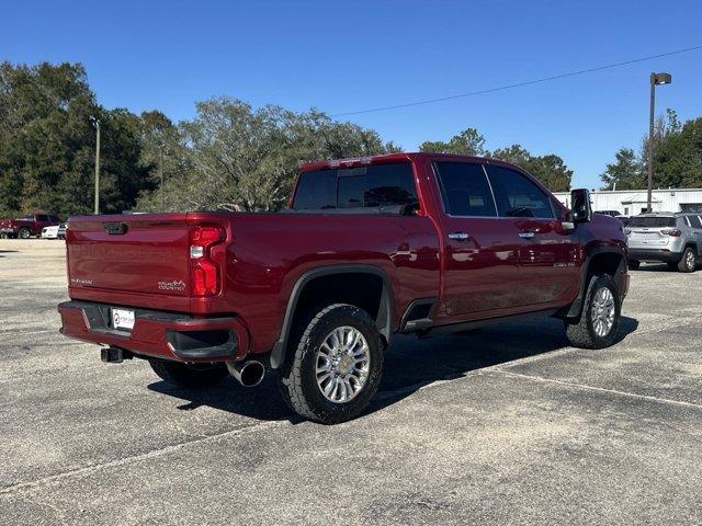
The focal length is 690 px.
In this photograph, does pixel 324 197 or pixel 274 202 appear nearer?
pixel 324 197

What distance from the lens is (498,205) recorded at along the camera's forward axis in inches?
245

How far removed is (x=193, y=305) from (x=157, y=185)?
62014mm

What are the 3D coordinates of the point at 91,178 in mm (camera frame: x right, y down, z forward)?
(-22590, -7403, 60000)

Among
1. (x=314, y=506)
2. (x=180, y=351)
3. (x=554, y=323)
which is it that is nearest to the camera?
(x=314, y=506)

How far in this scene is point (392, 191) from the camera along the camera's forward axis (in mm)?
5836

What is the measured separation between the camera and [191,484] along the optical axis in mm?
3695

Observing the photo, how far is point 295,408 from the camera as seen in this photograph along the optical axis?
4.67 metres

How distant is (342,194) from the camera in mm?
6191

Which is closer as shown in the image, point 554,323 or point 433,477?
point 433,477

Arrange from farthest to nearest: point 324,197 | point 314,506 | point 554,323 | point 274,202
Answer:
point 274,202 → point 554,323 → point 324,197 → point 314,506

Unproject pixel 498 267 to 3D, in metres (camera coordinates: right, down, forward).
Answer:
(1.28, 0.04, 5.96)

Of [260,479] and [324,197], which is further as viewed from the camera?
[324,197]

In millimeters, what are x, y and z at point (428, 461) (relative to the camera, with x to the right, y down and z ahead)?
(452, 1164, 4027)

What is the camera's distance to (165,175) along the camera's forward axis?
187 feet

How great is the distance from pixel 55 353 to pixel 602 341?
19.4 feet

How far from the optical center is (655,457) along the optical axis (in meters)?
4.11

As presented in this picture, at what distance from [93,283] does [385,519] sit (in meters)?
2.77

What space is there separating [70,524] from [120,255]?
1.88 metres

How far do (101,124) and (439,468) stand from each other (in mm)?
63925

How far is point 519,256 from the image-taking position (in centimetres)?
620

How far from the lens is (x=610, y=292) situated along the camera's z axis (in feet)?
24.9

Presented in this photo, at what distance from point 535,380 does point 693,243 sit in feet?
47.1
